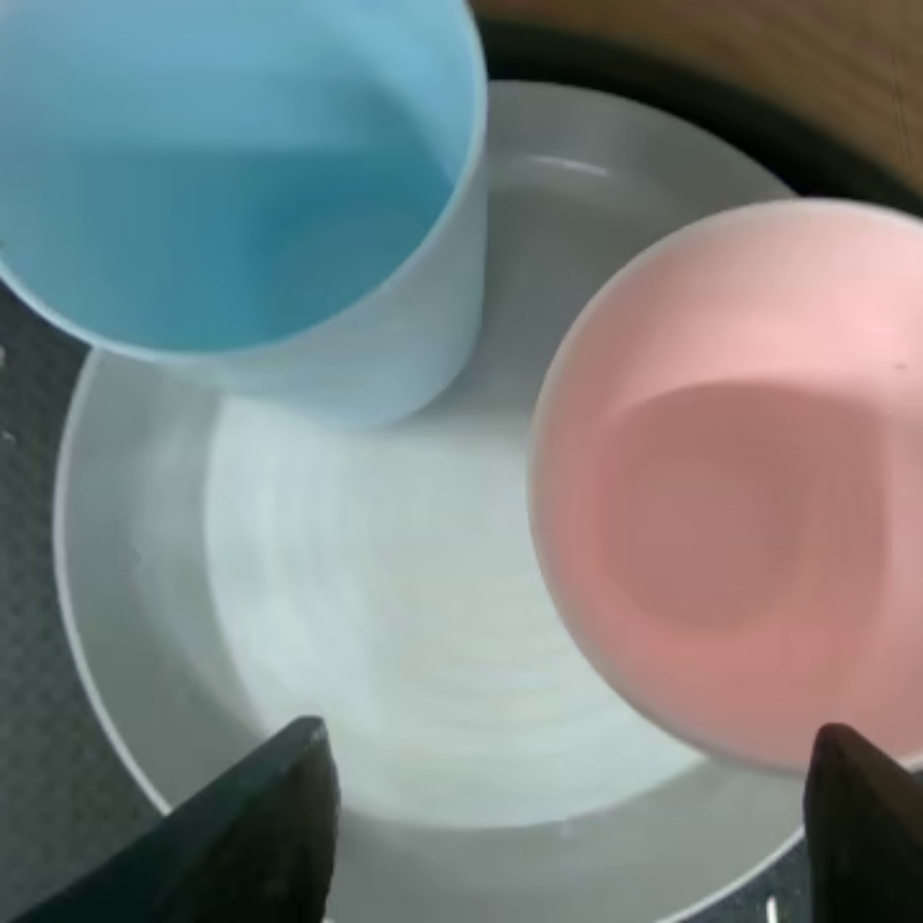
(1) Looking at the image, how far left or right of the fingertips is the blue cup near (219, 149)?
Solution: 6.7cm left
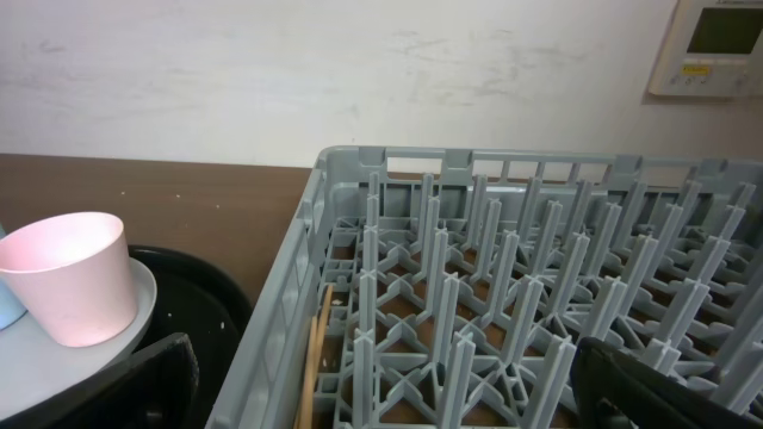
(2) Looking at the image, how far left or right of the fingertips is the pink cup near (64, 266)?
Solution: 20.6cm left
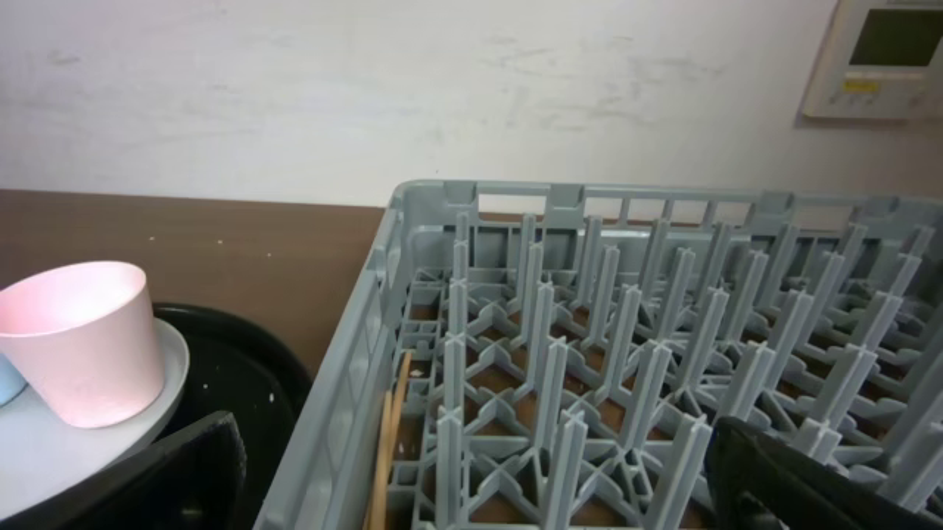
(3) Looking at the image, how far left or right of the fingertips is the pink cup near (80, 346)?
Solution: 21.0cm left
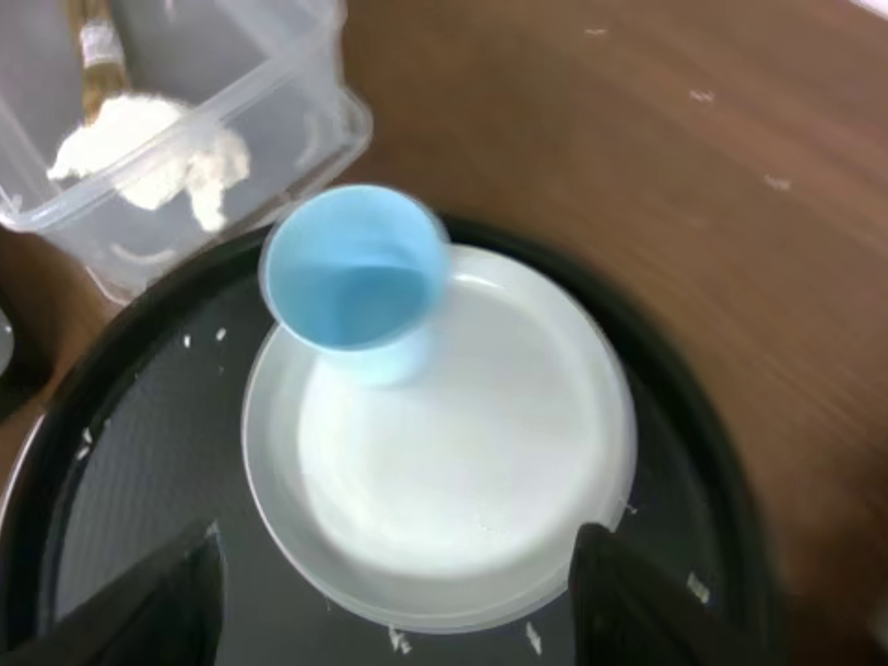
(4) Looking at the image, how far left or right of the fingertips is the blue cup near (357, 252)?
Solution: 1.5cm left
